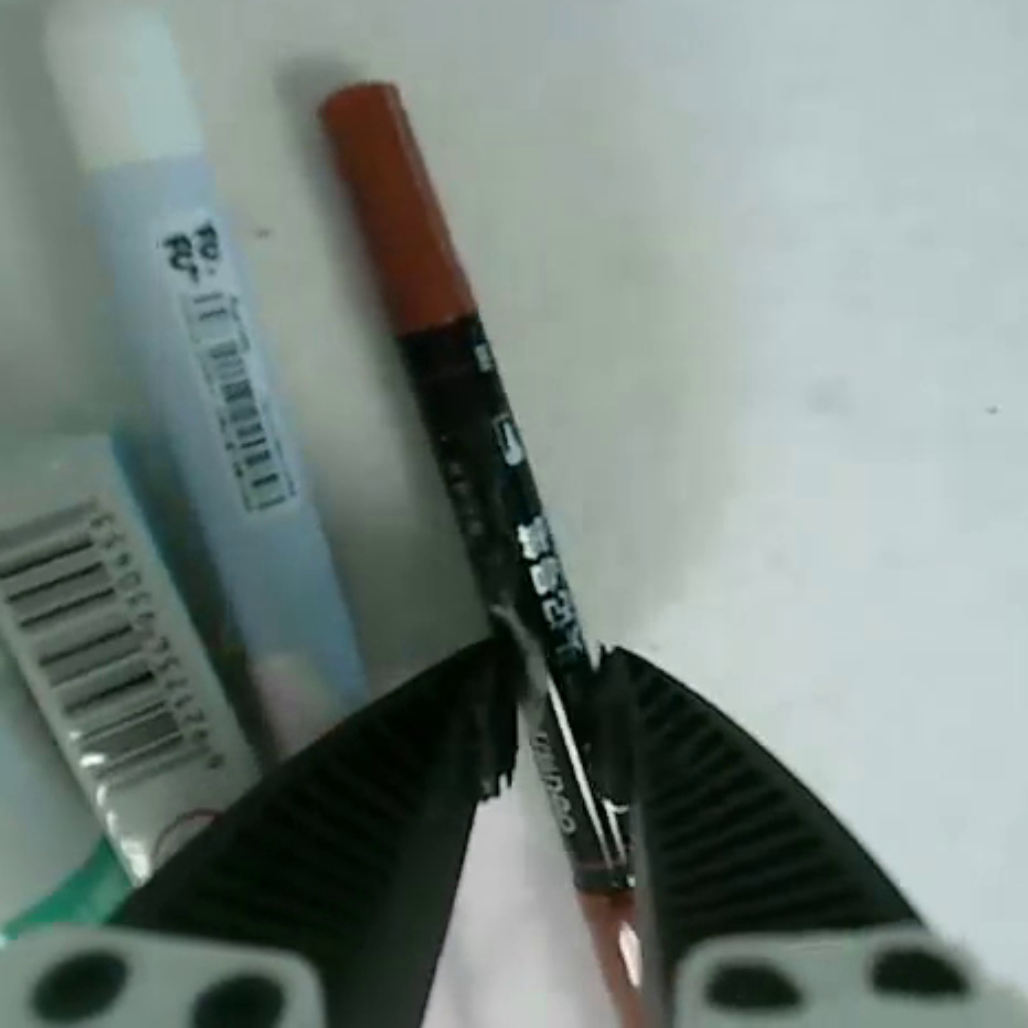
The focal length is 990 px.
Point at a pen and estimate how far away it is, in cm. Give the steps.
Position in the image: (442, 338)
Opposite edges: (470, 561), (550, 535)
Apparent size = sqrt((550 - 470)**2 + (561 - 535)**2) = 84 px
True size ~ 1.2 cm
Depth = focal length * true size / apparent size = 990 * 1.2 / 84 = 14.1 cm
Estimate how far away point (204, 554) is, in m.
0.130
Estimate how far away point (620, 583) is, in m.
0.151
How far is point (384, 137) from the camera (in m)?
0.121
